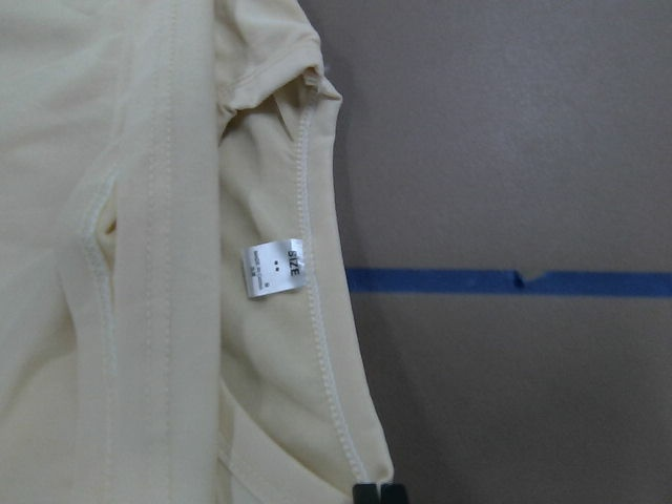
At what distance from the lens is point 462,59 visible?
0.215 meters

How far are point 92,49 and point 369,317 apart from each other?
17.7cm

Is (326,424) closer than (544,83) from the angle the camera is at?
Yes

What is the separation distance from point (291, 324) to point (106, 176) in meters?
0.100

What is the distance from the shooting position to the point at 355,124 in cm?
21.4

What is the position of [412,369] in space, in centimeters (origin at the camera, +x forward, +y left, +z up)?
(18.8, -2.9, -4.6)

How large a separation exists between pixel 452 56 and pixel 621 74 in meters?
0.071

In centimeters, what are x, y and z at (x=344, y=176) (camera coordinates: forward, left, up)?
(20.9, -0.3, 3.2)

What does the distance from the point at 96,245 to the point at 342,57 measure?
0.438 feet

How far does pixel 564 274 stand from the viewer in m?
0.191

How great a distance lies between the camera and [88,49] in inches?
8.90

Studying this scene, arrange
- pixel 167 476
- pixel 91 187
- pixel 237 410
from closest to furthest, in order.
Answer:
1. pixel 167 476
2. pixel 237 410
3. pixel 91 187

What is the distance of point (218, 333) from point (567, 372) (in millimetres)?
130

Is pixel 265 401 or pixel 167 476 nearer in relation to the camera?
pixel 167 476

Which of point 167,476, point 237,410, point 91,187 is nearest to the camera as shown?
point 167,476

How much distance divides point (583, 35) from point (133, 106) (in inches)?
7.64

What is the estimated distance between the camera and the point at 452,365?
187mm

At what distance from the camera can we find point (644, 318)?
18.4 centimetres

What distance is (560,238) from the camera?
194 mm

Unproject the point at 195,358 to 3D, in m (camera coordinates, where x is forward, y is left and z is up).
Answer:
(0.168, 0.049, -0.038)

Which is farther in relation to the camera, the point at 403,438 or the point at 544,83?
the point at 544,83

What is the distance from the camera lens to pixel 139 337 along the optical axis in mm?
169

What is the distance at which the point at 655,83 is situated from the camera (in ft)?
0.669
